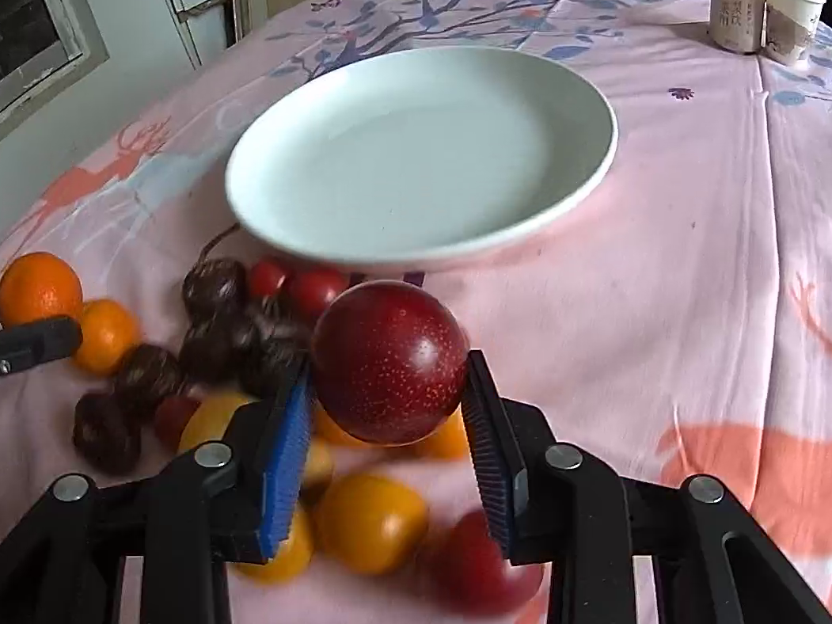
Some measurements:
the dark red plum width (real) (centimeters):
3.3
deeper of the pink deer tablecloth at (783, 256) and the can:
can
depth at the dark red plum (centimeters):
9.4
